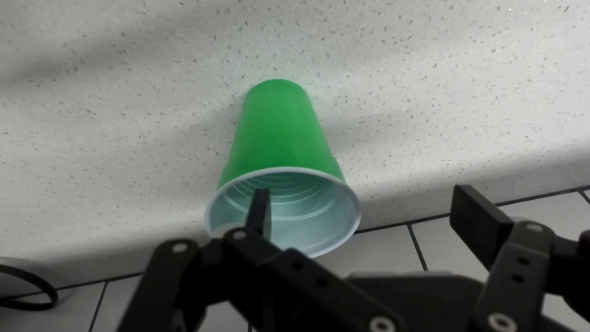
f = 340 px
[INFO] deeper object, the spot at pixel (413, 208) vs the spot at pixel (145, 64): the spot at pixel (413, 208)
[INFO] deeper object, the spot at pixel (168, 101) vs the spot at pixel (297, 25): the spot at pixel (168, 101)
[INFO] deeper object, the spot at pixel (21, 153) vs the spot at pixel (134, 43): the spot at pixel (21, 153)
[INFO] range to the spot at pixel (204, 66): 26.0 cm
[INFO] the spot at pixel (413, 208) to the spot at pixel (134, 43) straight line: 33.2 cm
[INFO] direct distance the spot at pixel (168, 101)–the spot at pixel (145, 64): 3.5 cm
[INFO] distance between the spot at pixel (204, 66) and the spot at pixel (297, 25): 7.8 cm
